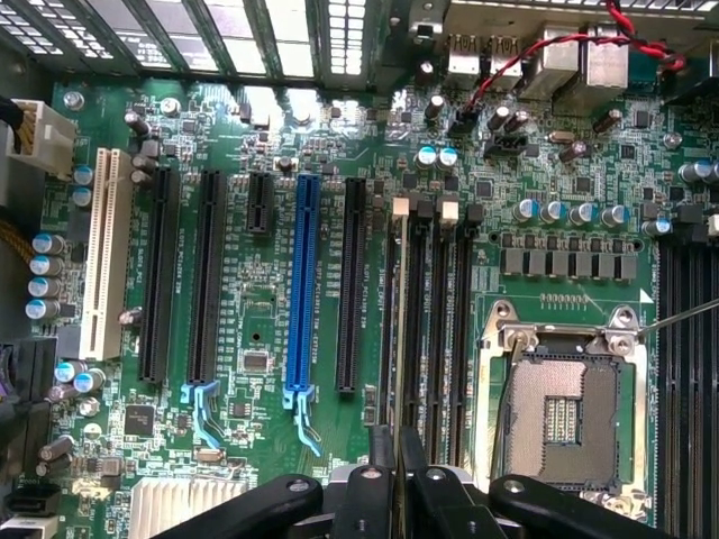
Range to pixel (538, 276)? Approximately 19.6 centimeters.
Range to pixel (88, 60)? Approximately 18.3 centimeters.
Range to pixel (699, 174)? Approximately 19.5 centimeters.
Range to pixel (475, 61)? Approximately 18.6 centimeters.
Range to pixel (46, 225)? Approximately 18.9 centimeters.
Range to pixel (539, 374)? Approximately 19.3 centimeters.
